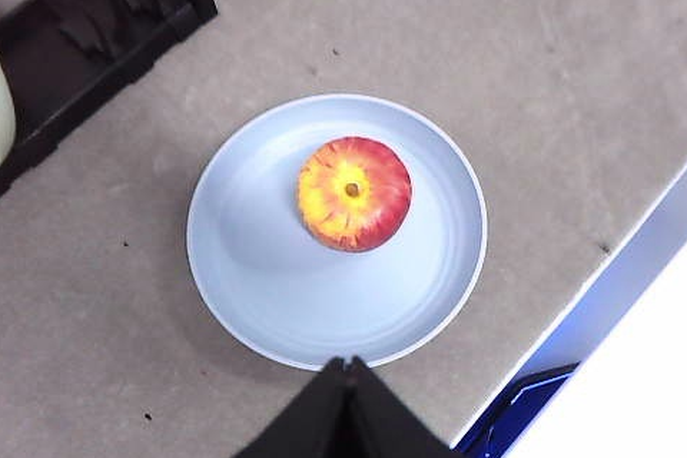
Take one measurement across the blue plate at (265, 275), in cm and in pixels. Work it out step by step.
True span ≈ 19.8 cm
Opposite edges: (186, 242), (486, 220)
Apparent span = √((486 - 186)² + (242 - 220)²) = 301 px
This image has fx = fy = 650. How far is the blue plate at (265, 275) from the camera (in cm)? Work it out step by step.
Distance = focal length × true span / apparent span = 650 × 19.8 / 301 = 42.8 cm
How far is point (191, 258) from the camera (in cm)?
42.5
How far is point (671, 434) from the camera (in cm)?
39.3
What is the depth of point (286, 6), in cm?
52.4
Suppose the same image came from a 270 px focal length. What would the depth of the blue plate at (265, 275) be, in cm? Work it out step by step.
Distance = focal length × true span / apparent span = 270 × 19.8 / 301 = 17.8 cm
